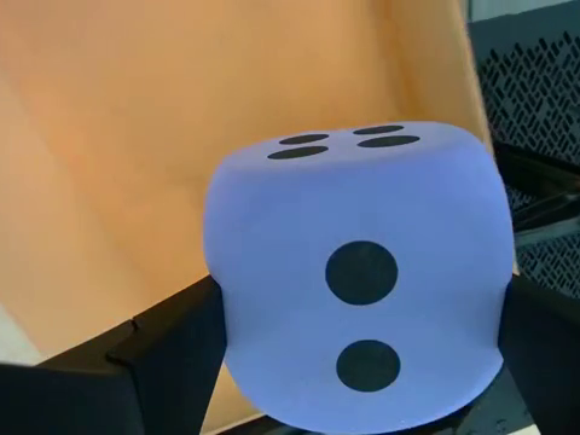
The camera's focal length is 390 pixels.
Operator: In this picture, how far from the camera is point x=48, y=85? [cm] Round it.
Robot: I'd estimate 18 cm.
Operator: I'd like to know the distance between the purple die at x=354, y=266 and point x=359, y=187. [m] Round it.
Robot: Best guess: 0.02 m.
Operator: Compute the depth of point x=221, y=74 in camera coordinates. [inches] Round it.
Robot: That's 7 in.
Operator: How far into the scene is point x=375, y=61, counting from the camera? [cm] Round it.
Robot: 18 cm.
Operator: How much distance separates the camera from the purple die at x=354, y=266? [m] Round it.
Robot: Estimated at 0.09 m.
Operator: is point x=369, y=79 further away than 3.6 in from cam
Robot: yes
